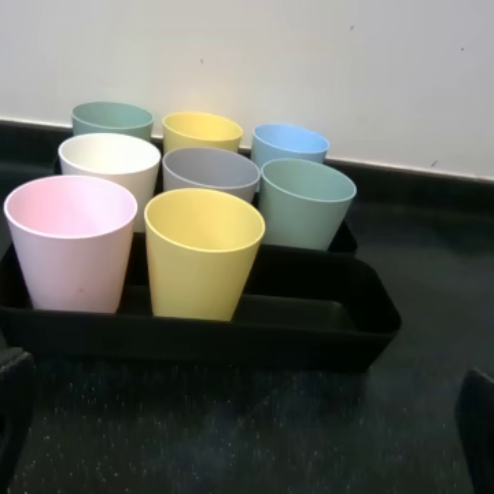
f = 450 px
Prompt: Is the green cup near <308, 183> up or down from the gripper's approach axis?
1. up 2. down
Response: 2.

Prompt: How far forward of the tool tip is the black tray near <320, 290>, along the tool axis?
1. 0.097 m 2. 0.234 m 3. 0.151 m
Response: 2.

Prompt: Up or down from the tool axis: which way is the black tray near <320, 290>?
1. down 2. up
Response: 1.

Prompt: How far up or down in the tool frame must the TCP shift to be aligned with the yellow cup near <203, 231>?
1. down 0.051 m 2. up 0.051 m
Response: 1.

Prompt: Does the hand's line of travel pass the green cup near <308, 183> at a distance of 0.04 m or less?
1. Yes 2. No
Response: 2.

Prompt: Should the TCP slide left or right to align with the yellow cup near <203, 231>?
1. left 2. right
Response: 1.

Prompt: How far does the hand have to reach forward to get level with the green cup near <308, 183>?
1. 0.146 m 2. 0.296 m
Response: 2.

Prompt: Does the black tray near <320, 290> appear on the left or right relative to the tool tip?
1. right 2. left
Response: 1.

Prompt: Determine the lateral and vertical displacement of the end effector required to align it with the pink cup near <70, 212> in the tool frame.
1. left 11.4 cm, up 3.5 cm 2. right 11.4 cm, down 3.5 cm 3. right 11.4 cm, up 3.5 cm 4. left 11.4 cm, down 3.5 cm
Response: 4.

